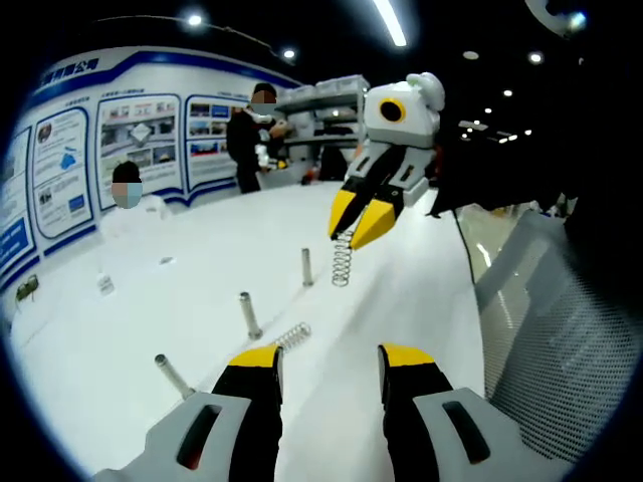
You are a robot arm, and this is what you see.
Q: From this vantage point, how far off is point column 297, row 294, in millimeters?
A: 298 mm
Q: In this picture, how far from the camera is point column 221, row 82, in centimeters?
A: 175.9 cm
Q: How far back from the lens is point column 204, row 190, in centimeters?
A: 208.5 cm
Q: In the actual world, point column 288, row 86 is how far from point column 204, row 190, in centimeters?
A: 224.1 cm
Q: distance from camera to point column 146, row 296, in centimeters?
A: 26.3 cm
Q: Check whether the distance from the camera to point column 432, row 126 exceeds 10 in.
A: No
